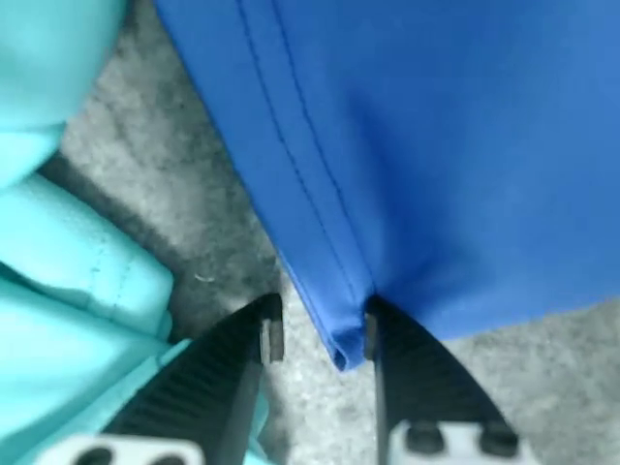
As for the point at (167, 295) and the point at (584, 352), the farther away is the point at (584, 352).
The distance from the camera to the point at (181, 98) comes out to 94 millimeters.
The camera sees the point at (38, 340) at a depth of 98 millimeters.
The depth at the point at (480, 229) is 114 millimeters.
From the viewpoint of this photo, the point at (396, 63) is 93 millimeters away.
The point at (167, 295) and the point at (396, 63) are 78 millimeters apart.
The point at (393, 338) lies at roughly 103 millimeters from the camera.
